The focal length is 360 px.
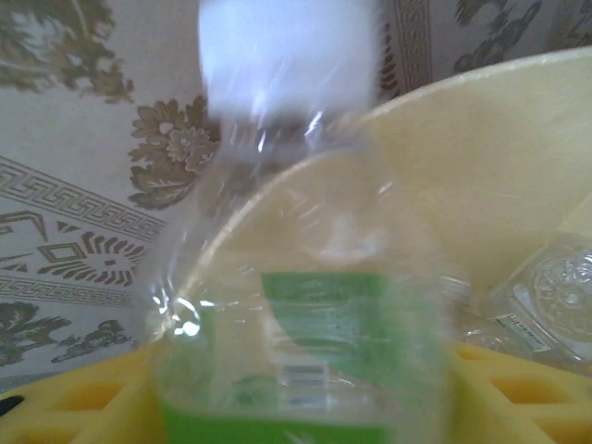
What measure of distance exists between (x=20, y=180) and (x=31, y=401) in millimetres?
77

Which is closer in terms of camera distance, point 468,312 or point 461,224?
point 461,224

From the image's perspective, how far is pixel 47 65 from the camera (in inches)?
3.53

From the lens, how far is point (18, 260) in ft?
0.450

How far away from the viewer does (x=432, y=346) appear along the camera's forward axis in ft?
0.275

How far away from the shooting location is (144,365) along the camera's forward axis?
7.5 centimetres

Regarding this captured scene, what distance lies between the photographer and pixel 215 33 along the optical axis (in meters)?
0.103

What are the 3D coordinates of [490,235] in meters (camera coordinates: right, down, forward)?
(0.105, 0.007, 0.196)

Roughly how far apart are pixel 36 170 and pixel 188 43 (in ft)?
0.202

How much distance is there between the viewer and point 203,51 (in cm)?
10.7

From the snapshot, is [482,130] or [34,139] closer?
[34,139]

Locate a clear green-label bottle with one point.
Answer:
[314, 324]

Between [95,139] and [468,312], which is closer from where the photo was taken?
[95,139]

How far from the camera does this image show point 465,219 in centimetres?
18.5

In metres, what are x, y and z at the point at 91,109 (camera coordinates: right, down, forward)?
(-0.061, -0.033, 0.104)

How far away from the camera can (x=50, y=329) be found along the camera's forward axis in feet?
0.610

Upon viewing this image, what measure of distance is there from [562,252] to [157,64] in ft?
0.713

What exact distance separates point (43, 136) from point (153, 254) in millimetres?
82
